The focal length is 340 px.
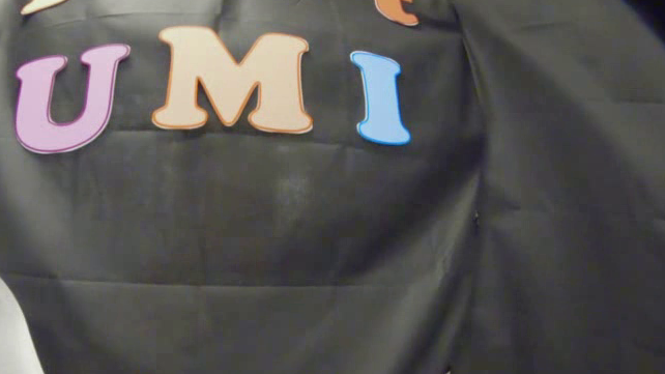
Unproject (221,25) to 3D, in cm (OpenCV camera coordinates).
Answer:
(-22.7, -46.6, 71.0)

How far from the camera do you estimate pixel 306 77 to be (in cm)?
76.9

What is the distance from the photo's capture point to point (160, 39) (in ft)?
2.147

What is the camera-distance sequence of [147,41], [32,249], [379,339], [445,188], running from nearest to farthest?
[32,249] < [147,41] < [379,339] < [445,188]

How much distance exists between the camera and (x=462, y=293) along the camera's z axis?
88.0 centimetres

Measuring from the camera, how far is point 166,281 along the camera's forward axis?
603 millimetres

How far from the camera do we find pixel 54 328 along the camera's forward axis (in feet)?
1.589

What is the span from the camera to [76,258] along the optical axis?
1.756 ft

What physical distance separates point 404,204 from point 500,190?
1.074 feet

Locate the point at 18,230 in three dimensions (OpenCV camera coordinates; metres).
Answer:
(-0.656, 0.065, 0.489)

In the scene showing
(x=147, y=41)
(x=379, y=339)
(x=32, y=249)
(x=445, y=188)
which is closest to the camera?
(x=32, y=249)

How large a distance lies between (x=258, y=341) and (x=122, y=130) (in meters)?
0.610

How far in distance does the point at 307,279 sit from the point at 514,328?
0.613 meters

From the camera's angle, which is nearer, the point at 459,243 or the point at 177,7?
the point at 177,7

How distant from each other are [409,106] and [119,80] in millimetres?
697

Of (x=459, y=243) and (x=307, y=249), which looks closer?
(x=307, y=249)

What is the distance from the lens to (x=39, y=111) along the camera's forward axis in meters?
0.544

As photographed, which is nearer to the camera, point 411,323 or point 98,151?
point 98,151

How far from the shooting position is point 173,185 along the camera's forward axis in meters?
0.636

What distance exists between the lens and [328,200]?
2.466 feet

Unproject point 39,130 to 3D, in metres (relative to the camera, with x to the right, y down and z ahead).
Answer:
(-0.615, -0.194, 0.540)

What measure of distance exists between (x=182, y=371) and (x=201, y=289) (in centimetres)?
22.6

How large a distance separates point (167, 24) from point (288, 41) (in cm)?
29.0
